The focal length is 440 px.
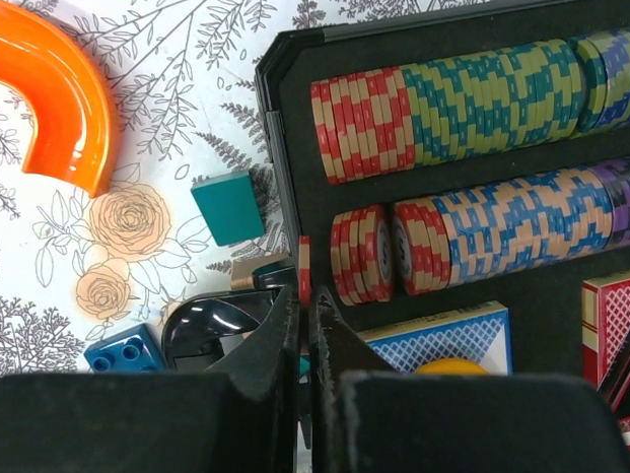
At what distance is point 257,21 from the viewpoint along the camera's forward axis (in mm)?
203

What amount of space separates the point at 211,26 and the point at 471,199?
0.456ft

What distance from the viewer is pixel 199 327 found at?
0.633 feet

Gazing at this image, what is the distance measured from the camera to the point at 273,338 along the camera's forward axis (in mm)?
95

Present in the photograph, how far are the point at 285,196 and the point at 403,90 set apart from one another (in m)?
0.06

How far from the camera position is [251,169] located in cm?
21.8

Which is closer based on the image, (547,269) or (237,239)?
(547,269)

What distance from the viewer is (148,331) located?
0.23 m

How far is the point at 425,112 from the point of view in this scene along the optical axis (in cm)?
15.5

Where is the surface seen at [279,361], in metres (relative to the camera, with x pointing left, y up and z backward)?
(0.007, -0.024, -0.082)

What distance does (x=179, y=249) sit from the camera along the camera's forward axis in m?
0.22

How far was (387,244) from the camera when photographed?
0.18m

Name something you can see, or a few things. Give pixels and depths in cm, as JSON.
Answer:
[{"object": "open case", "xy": [276, 143], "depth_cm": 16.4}]

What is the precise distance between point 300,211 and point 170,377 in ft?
0.47

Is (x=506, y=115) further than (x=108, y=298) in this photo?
No

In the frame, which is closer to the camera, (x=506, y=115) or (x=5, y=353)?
(x=506, y=115)

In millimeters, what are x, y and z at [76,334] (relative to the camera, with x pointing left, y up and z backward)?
(124, -51, -225)

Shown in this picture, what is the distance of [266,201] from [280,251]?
0.03 metres
